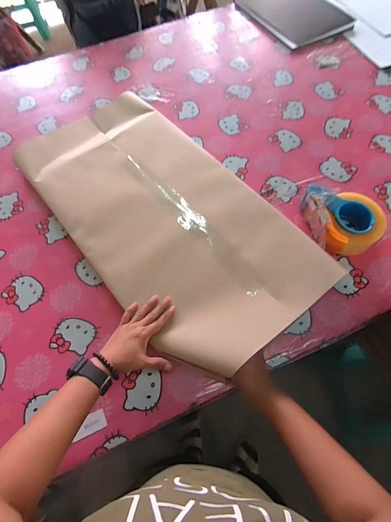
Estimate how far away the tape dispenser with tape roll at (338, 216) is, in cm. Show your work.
Edges: (303, 219), (386, 219)
Physical size: about 18.1 cm
Size in pixels = 386 - 303 = 83 px
Focal length: about 290 px
Distance from the camera = focal length * physical size / size in pixels = 290 * 18.1 / 83 = 63.2 cm
